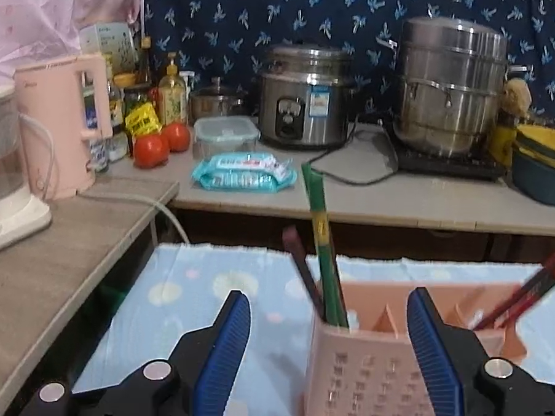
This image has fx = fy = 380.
After a 180-degree roll of the camera about its lens axis, is the blender @ (19, 212) pictured to the right or left of the rice cooker @ (307, 82)?
Right.
To make the pink kettle @ (47, 88)'s bounding box enclose the rice cooker @ (307, 82) as well, do you extend it on the right or left side?
Right.
If you index the photo as a matrix with rows counted from the top, does the blender @ (19, 212) sit in an earlier row than the rice cooker @ (307, 82)?
No.
If this photo were flipped upside down, would the rice cooker @ (307, 82) appear above the blender @ (19, 212)?
No.
Taking max over x of the image's centre point and the blender @ (19, 212), which would be picked, the centre or the object?
The centre.
